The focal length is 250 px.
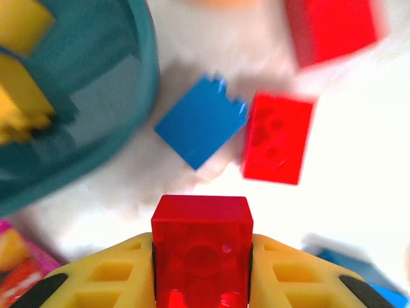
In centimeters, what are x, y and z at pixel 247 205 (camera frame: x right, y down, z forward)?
(1.6, 1.6, 8.5)

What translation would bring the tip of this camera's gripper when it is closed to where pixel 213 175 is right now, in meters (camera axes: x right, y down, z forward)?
(0.008, -0.022, 0.069)

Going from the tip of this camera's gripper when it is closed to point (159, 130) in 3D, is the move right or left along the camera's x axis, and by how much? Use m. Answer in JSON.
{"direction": "left", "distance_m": 0.022}

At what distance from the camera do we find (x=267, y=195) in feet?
0.533

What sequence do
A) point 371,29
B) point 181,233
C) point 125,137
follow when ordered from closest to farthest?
point 181,233, point 125,137, point 371,29

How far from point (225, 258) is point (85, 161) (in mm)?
65

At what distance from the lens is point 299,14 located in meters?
0.125

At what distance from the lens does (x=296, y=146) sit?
13.5cm

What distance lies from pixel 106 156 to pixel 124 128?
0.042 ft

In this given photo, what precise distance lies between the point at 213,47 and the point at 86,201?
130 millimetres

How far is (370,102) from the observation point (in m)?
0.150

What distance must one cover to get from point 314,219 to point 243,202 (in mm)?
101

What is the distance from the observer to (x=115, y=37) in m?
0.149

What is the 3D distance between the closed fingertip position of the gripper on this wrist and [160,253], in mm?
22

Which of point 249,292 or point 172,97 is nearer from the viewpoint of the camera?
point 249,292

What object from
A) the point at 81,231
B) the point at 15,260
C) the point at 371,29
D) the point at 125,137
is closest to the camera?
the point at 125,137

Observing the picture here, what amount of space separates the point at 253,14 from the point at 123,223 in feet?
0.511

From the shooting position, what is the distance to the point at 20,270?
0.485ft

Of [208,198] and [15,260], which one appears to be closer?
[208,198]

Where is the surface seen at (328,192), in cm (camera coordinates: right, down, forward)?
(8.2, 2.3, 16.0)

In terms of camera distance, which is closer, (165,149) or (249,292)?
(249,292)

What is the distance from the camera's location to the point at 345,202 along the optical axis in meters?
0.160

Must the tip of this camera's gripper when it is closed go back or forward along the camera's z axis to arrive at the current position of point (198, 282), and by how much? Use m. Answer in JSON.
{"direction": "back", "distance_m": 0.017}

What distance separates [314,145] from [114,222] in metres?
0.140

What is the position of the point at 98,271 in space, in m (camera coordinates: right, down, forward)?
(-0.028, 0.032, 0.068)

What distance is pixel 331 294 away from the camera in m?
0.057

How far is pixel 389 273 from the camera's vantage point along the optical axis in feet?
0.542
